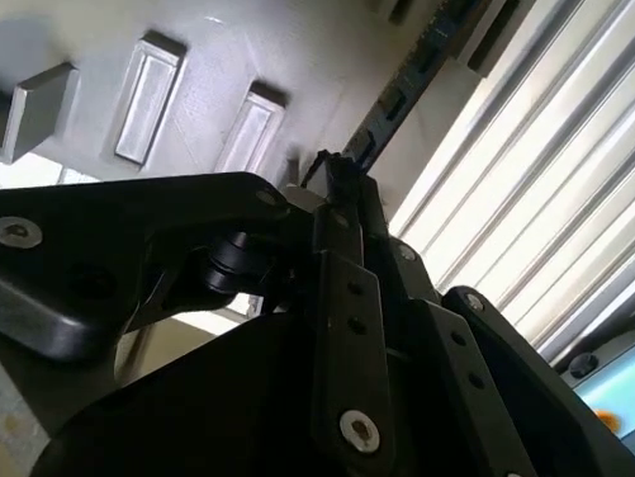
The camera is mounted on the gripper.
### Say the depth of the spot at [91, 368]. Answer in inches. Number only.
2.8

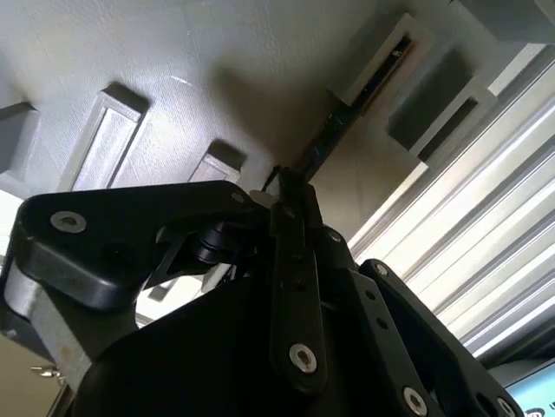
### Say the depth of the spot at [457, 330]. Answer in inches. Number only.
9.4

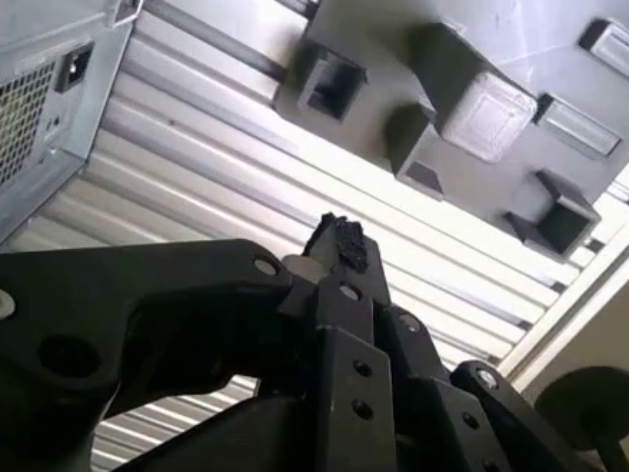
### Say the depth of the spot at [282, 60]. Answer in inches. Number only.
13.4

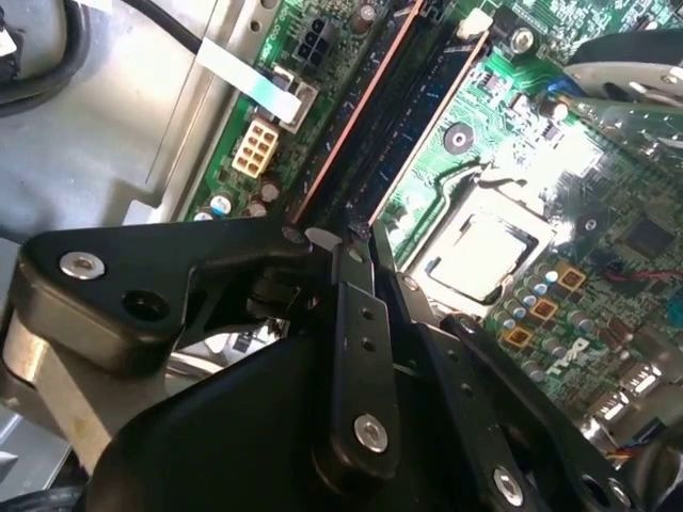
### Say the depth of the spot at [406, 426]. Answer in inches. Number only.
3.0

